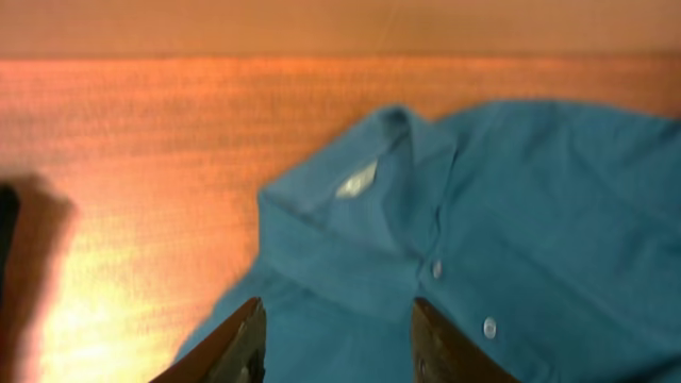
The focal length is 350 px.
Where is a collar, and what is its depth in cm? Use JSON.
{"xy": [360, 277], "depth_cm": 27.5}
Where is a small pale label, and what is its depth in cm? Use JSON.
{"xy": [360, 180], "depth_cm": 30.0}
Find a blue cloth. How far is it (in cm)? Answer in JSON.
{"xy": [524, 192], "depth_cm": 32.2}
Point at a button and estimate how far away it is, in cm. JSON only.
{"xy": [491, 323], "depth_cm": 27.7}
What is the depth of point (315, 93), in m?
0.326
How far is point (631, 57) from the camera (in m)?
0.402
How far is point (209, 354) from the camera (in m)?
0.064
